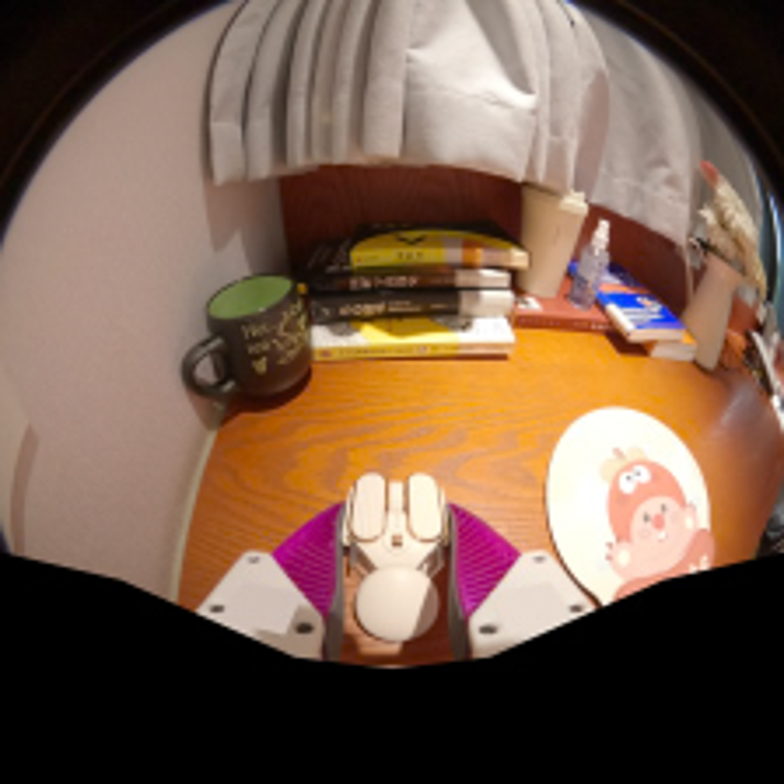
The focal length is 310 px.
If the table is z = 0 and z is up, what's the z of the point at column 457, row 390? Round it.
around 0 centimetres
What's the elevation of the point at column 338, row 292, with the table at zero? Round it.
around 5 centimetres
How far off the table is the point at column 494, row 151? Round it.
around 21 centimetres
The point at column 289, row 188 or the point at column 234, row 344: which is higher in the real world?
the point at column 289, row 188
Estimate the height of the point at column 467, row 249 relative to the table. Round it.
around 9 centimetres
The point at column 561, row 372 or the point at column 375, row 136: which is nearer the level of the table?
the point at column 561, row 372
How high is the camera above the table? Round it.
around 20 centimetres
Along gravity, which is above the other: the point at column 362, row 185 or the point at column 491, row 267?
the point at column 362, row 185
